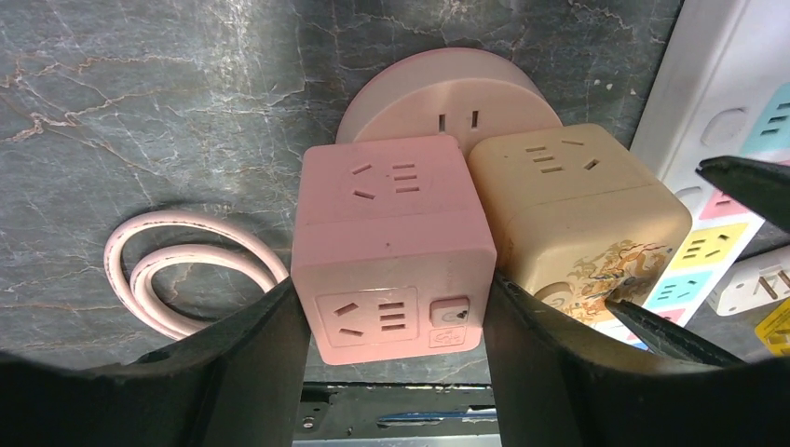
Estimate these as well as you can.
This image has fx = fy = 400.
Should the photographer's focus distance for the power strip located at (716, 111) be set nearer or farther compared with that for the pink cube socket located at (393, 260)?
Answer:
farther
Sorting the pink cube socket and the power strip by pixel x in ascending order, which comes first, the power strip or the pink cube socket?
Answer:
the pink cube socket
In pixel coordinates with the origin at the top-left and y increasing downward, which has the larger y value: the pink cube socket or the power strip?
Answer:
the pink cube socket
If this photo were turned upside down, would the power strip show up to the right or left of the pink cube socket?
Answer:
left
